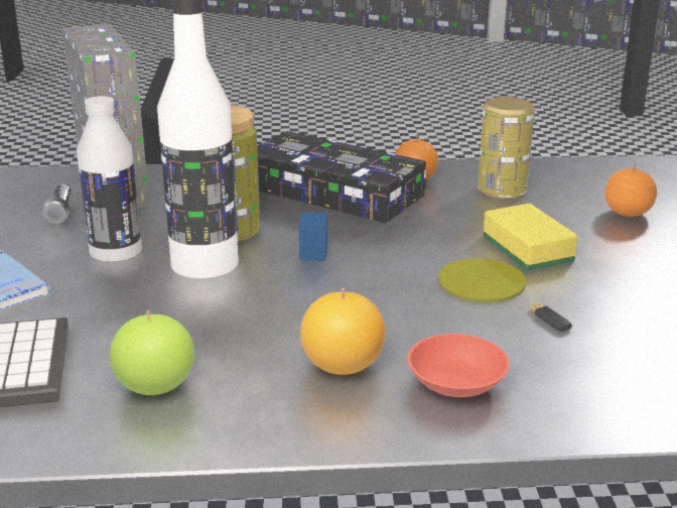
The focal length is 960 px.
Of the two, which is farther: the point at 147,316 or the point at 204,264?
the point at 204,264

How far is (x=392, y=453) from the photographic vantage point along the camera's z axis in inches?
31.30

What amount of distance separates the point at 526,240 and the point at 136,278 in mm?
436

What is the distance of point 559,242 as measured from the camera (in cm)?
108.6

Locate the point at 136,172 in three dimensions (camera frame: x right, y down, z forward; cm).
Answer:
(-25.4, -10.2, 121.9)

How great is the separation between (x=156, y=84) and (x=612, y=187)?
1.930 metres

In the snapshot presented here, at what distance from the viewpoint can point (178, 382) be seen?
33.73 inches

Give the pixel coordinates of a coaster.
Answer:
[482,280]

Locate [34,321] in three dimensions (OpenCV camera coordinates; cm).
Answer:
(-30.0, 6.6, 96.0)

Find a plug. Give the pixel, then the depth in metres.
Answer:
(551, 316), 0.978 metres

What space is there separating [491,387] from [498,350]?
55 millimetres

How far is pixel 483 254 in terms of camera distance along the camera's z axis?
1.124 meters

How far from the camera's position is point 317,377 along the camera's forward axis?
0.895 m

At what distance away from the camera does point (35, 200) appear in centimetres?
126.6

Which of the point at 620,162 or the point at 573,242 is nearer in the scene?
the point at 573,242

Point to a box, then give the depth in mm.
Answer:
(340, 175), 1211 mm

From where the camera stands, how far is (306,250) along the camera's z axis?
1104mm

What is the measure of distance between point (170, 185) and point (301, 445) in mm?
358

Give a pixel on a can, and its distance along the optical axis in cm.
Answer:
(506,147), 123.5 cm

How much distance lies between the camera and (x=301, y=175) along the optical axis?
1.244 metres
